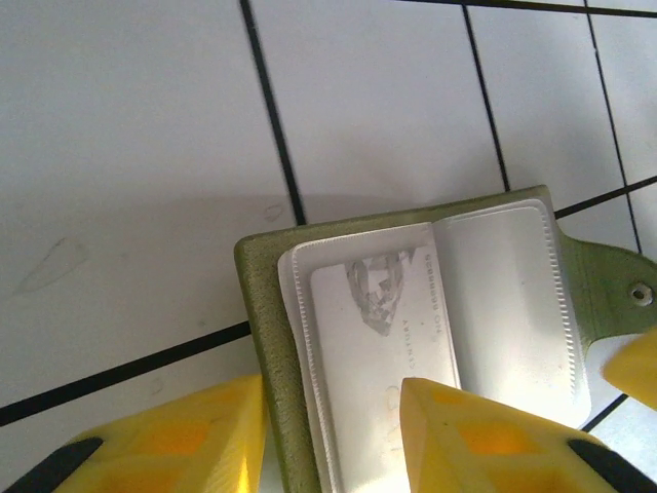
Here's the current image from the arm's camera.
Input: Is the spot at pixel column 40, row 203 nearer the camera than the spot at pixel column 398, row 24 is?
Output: Yes.
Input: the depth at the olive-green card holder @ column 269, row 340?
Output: ~9.9 centimeters.
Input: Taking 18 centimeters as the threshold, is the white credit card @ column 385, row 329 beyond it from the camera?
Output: No.
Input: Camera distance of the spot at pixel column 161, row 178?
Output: ~10.7 centimeters.
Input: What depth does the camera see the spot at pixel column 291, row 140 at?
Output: ~12.6 centimeters.
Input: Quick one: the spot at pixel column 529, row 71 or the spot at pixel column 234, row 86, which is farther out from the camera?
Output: The spot at pixel column 529, row 71.
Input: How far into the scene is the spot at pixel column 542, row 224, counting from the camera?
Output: ~16.5 centimeters.
